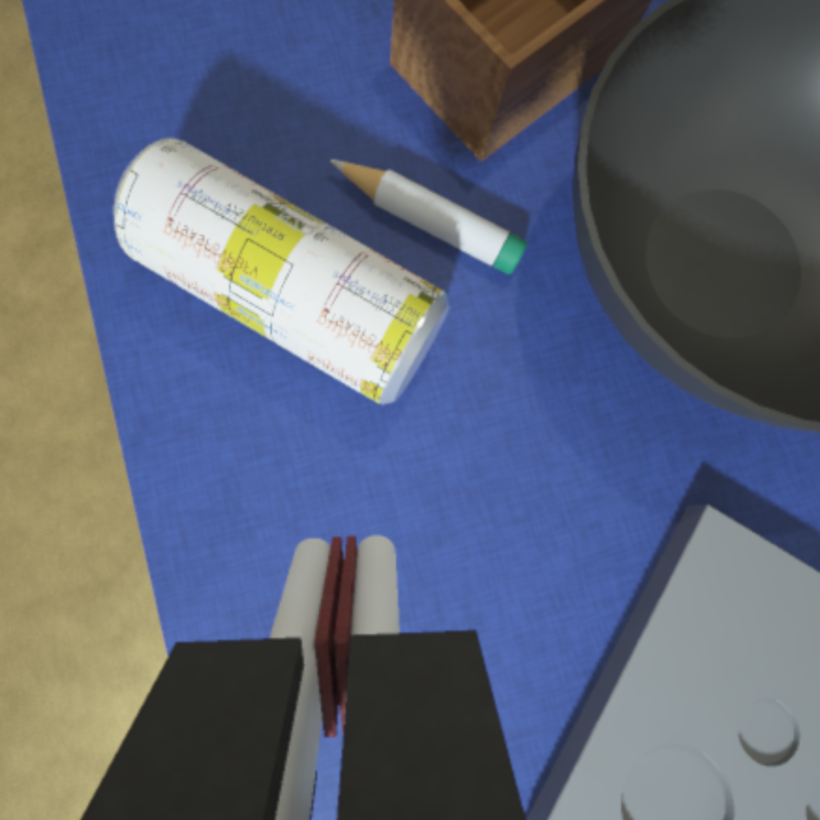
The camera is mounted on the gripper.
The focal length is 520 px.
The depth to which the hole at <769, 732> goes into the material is 0.3 cm.
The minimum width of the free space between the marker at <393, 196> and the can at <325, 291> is 3.6 cm.
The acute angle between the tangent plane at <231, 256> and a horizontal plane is 28 deg.
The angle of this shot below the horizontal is 76 deg.
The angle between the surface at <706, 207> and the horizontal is 0 deg.
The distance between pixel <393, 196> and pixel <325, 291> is 8.0 cm.
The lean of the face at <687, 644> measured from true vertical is 90 deg.
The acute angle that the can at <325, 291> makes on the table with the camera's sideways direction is 30 deg.
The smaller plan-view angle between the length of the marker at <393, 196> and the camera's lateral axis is 28 deg.
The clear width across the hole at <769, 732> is 2.6 cm.
